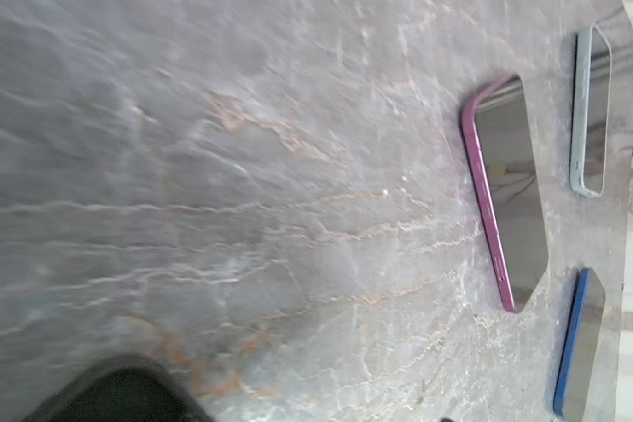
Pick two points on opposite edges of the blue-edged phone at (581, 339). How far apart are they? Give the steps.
True span ≈ 14.7 cm
Edges: (566, 420), (595, 272)
Apparent span = √((595 - 566)² + (420 - 272)²) = 151 px
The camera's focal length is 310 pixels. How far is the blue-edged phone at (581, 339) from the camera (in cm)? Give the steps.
Distance from the camera = focal length · true span / apparent span = 310 · 14.7 / 151 = 30.2 cm
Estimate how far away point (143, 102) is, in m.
0.088
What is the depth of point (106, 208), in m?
0.083
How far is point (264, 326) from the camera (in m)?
0.112
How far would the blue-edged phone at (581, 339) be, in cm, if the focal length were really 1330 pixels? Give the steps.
Distance from the camera = focal length · true span / apparent span = 1330 · 14.7 / 151 = 129.5 cm
